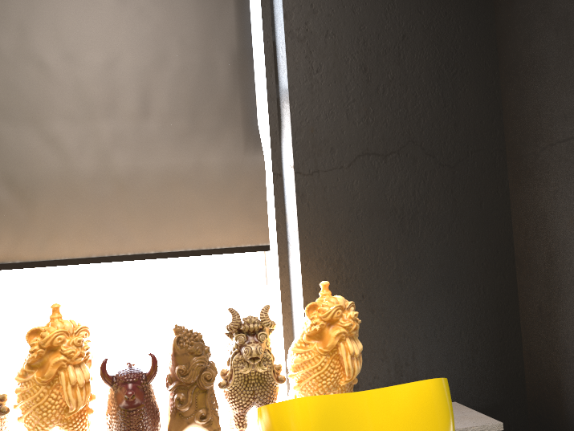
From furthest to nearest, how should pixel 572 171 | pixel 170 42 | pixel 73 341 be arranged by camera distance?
pixel 170 42 > pixel 572 171 > pixel 73 341

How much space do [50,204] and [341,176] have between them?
4.49 ft

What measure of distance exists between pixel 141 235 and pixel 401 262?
1.25 metres

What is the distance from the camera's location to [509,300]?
11.8ft

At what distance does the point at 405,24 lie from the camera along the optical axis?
3500 millimetres

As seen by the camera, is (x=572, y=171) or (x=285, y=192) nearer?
(x=572, y=171)

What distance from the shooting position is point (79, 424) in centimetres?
264

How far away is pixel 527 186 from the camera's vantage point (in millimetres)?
3471

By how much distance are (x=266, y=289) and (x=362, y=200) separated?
749 mm

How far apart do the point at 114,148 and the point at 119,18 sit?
24.8 inches

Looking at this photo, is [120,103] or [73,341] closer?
[73,341]

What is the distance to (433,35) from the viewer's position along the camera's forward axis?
3539 mm

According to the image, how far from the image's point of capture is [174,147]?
3386mm

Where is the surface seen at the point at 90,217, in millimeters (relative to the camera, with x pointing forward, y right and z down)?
(3269, -919, 8)

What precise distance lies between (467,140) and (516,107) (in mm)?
276

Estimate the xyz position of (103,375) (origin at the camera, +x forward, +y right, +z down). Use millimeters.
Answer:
(2617, -680, 593)

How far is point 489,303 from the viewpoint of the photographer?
11.7 feet

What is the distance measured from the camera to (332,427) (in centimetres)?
219

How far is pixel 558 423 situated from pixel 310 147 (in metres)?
1.71

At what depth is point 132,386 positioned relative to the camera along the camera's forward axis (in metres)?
2.62

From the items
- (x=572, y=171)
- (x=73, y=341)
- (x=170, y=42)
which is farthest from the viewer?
(x=170, y=42)

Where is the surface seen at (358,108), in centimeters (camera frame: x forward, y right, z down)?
(342, 34, -51)
